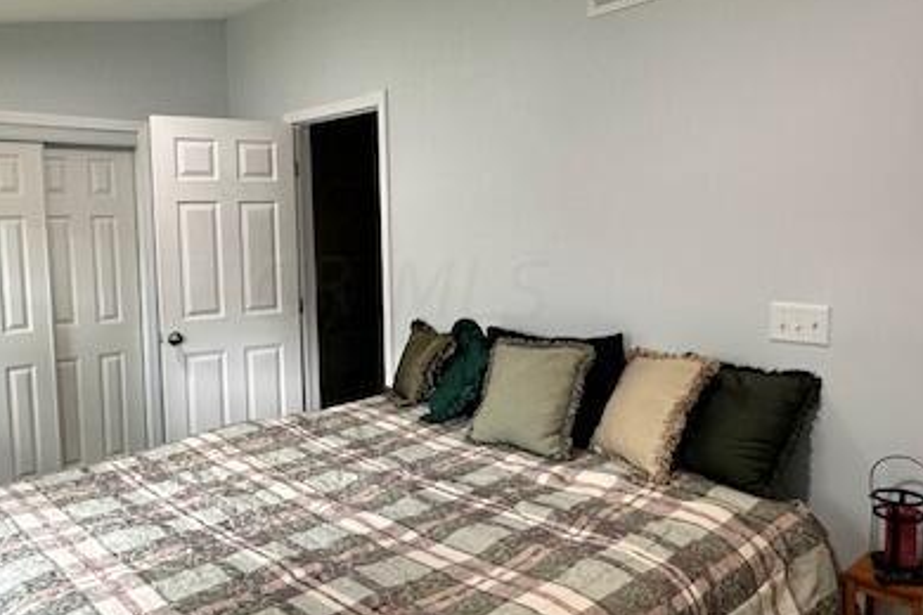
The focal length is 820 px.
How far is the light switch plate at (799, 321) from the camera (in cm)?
232.8
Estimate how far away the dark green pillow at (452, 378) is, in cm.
301.9
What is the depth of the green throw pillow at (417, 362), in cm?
324.2
